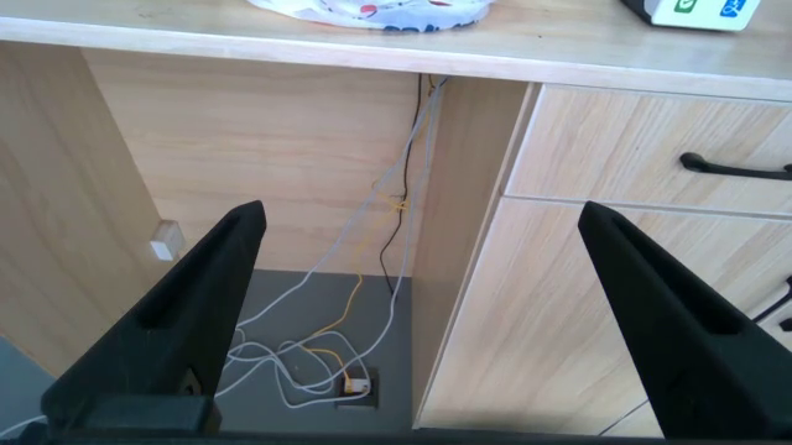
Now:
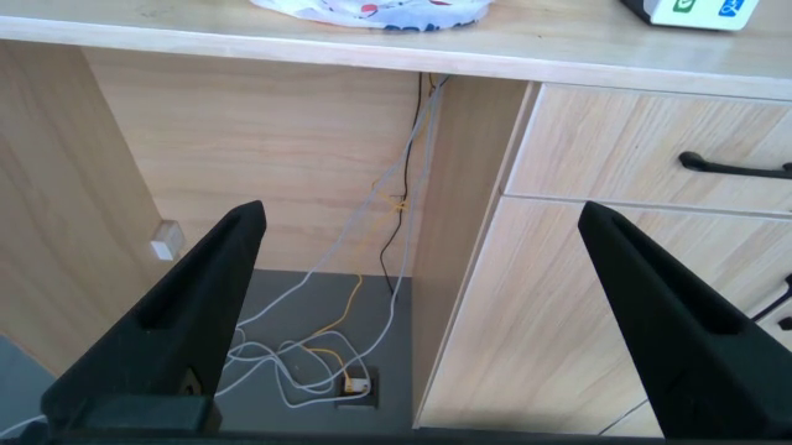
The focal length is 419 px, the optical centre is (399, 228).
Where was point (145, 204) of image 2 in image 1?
[144, 204]
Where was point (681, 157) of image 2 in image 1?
[682, 158]
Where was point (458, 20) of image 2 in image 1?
[458, 21]
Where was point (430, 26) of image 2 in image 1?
[429, 27]
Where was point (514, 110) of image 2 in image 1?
[514, 111]
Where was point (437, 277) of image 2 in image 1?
[437, 278]
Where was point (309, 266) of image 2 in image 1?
[309, 266]
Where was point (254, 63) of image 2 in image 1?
[253, 63]
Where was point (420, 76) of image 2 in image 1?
[419, 76]
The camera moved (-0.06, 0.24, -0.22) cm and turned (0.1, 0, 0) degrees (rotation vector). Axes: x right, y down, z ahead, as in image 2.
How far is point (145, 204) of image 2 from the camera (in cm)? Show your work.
In image 1: (144, 204)
Lens distortion: small
Without the rotation = (144, 204) rotated by (-0.1, 0, 0) degrees = (144, 205)
Disparity in x = 144 - 145 = -1 px, too small to triangulate
Depth: about 111.8 cm
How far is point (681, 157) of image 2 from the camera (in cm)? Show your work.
In image 1: (682, 158)
Lens distortion: small
Without the rotation = (682, 158) rotated by (-0.1, 0, 0) degrees = (682, 159)
Disparity in y = 159 - 157 = 2 px, too small to triangulate
Depth: about 42.7 cm
